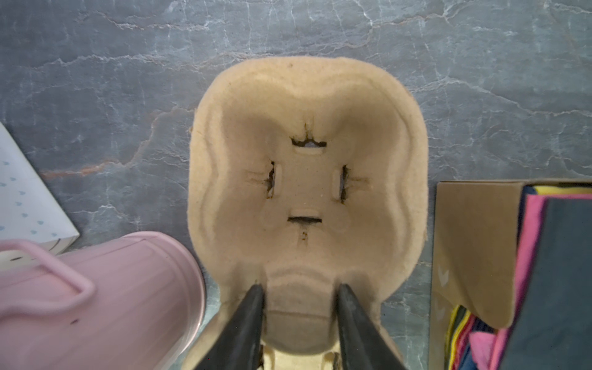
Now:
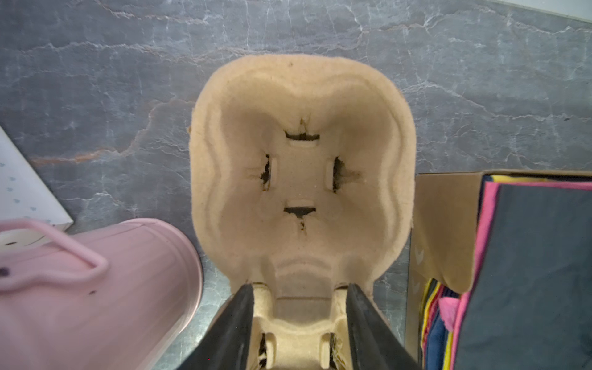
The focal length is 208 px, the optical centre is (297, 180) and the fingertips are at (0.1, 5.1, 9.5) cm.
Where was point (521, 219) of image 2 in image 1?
[576, 240]
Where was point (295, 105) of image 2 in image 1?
[297, 107]
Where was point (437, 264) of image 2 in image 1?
[466, 289]
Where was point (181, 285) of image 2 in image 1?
[181, 304]
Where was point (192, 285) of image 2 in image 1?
[192, 304]
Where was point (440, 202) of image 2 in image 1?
[468, 217]
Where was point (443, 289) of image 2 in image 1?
[474, 320]
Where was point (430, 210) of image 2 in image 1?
[455, 225]
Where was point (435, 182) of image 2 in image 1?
[460, 192]
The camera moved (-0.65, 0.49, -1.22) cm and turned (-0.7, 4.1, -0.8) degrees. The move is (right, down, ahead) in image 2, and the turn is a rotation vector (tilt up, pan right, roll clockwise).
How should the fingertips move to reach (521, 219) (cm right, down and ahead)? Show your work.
Same point in image 1: (576, 240)
Lens distortion: small
Without the rotation = (576, 240) rotated by (0.7, -4.1, 0.8) degrees = (536, 236)
Disparity in y = 236 - 219 = 17 px
Pixels from centre = 236 - 180 = 56 px
Depth = (focal length * move down - pixels from centre * move ahead) / disparity = (208 * 0.49 - 56 * (-1.22)) / 17 = (101.92 - (-68.32)) / 17 = 170.24 / 17 = 10.0 cm
Right of the camera = (x - centre x) * depth / focal length = (521 - 297) * 10.0 / 208 = 10.8 cm
Down from the camera = (y - centre y) * depth / focal length = (219 - 180) * 10.0 / 208 = 1.9 cm
From the fingertips = (right, down, depth) - fingertips = (10.8, 1.9, 10.0) - (0.1, 5.1, 9.5) = (10.7, -3.2, 0.5) cm
Would closing now pinch that exact spot? no
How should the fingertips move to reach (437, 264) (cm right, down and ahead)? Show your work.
Same point in image 1: (466, 289)
Lens distortion: small
Without the rotation = (466, 289) rotated by (0.7, -4.1, 0.8) degrees = (440, 282)
Disparity in y = 282 - 264 = 18 px
Pixels from centre = 282 - 180 = 102 px
Depth = (focal length * move down - pixels from centre * move ahead) / disparity = (208 * 0.49 - 102 * (-1.22)) / 18 = (101.92 - (-124.44)) / 18 = 226.36 / 18 = 12.6 cm
Right of the camera: about 8.5 cm
Down from the camera: about 4.8 cm
From the fingertips = (right, down, depth) - fingertips = (8.5, 4.8, 12.6) - (0.1, 5.1, 9.5) = (8.4, -0.3, 3.1) cm
Would closing now pinch that exact spot? no
